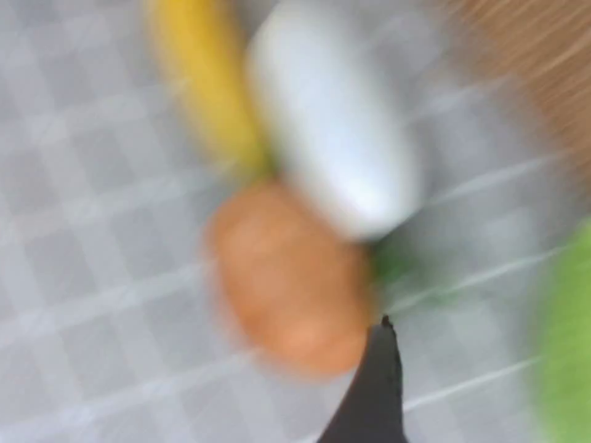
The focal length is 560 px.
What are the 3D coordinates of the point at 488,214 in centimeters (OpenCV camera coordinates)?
(11.3, -0.4, 32.1)

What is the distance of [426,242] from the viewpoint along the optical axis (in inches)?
12.41

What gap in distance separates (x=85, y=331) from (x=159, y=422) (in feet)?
0.20

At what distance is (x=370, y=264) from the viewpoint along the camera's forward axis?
309mm

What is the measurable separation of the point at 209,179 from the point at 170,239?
40 millimetres

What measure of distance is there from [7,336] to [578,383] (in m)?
0.30

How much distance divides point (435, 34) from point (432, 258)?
144mm

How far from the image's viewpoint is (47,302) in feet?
0.98

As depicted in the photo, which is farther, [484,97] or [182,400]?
[484,97]

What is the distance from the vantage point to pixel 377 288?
30.6cm

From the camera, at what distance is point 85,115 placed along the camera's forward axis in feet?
1.08

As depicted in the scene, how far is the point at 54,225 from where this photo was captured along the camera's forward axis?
0.31 m

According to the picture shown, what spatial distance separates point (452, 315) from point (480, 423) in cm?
5.7

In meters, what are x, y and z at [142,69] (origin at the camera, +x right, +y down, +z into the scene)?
(-0.090, -0.090, 0.340)

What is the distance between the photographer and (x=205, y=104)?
30.0 cm

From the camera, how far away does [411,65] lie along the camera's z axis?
0.34 meters

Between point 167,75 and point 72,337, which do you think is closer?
point 72,337

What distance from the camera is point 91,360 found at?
0.956ft

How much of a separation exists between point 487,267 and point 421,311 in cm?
4.7

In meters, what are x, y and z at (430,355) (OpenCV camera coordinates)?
(0.073, 0.073, 0.297)

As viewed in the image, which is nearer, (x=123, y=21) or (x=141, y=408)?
(x=141, y=408)
